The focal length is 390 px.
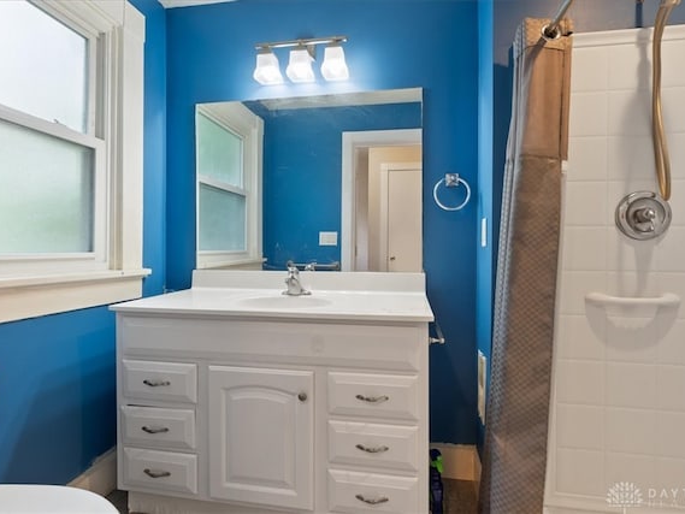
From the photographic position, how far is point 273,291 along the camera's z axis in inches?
74.6

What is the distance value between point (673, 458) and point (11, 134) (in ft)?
8.16

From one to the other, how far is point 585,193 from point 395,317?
79 centimetres

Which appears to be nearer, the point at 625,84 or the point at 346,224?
the point at 625,84

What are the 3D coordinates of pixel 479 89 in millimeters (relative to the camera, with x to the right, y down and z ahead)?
(610, -742, 1710)

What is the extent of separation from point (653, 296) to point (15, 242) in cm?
219

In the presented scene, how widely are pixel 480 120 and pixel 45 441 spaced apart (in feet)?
6.93

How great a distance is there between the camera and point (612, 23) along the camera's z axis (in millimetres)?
1332

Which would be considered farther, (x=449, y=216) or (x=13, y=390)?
(x=449, y=216)

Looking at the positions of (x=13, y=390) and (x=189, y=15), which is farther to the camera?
(x=189, y=15)

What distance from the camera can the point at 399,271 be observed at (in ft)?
5.98

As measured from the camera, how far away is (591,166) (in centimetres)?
132

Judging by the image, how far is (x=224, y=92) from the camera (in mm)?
2004

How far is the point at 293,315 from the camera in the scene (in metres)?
1.31

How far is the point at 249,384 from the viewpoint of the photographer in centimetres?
135

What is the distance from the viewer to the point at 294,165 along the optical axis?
194 cm

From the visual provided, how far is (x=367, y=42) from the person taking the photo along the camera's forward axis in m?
1.84

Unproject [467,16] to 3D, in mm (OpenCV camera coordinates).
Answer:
(562, -1079, 1730)

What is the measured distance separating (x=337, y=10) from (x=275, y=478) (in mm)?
2012

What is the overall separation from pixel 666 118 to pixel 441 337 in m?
1.10

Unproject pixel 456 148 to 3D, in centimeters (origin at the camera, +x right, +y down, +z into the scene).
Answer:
(52, -49, 177)
